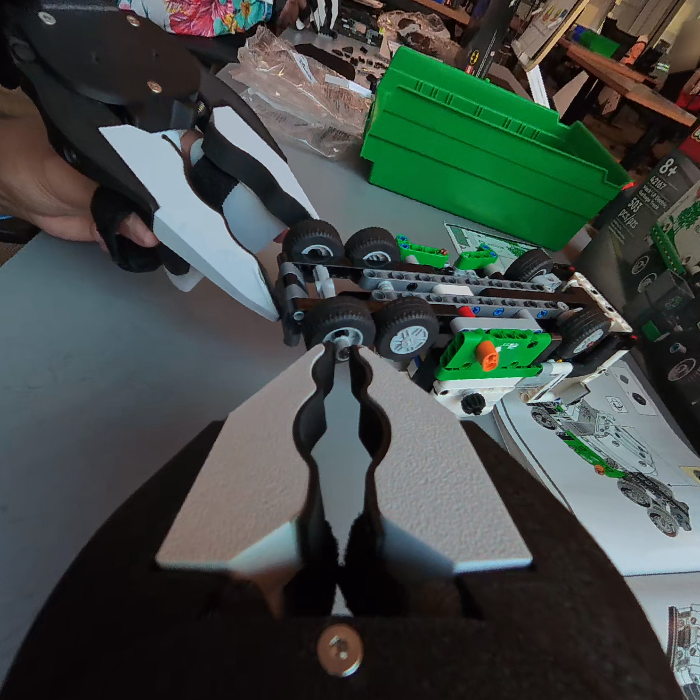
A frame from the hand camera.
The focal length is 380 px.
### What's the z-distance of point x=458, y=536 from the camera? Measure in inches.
around 2.5 inches

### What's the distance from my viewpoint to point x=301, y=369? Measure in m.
around 0.116 meters

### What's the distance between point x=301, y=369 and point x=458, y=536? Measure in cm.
around 6.7 centimeters

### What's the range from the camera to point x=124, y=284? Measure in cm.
around 25.7 centimeters

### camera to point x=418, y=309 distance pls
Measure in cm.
around 16.7 centimeters

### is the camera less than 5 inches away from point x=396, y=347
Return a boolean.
false

